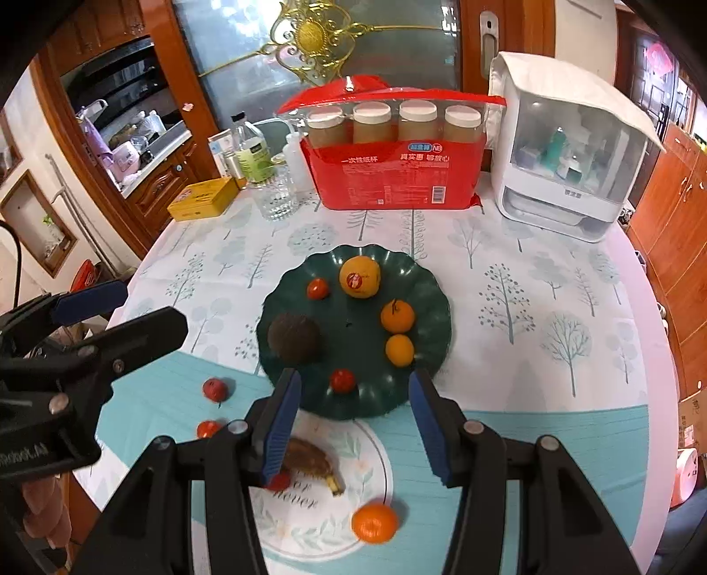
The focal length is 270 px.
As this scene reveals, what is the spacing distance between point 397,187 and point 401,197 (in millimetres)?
23

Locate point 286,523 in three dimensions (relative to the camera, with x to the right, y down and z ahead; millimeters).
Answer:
(-77, 249, 224)

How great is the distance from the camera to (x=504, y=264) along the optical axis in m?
0.369

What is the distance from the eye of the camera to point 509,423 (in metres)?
0.252

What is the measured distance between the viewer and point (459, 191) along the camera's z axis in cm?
40.7

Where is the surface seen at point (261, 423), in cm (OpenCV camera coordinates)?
(-3.1, 4.0, 8.0)

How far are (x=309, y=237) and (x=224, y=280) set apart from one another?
0.556 ft

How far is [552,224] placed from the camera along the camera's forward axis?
0.386 meters

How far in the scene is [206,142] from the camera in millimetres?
563

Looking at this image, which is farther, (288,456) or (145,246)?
(145,246)

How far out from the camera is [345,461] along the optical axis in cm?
26.2

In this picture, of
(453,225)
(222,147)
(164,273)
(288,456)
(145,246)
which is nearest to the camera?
(288,456)

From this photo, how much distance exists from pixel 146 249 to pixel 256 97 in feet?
3.514

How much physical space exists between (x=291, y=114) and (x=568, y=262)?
51.2 centimetres

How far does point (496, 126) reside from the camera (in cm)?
32.3

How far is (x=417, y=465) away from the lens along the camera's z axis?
9.78 inches

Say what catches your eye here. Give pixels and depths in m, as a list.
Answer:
- brown banana (309, 458): 0.244 m
- dark green scalloped plate (438, 305): 0.324 m

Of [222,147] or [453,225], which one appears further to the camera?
[222,147]
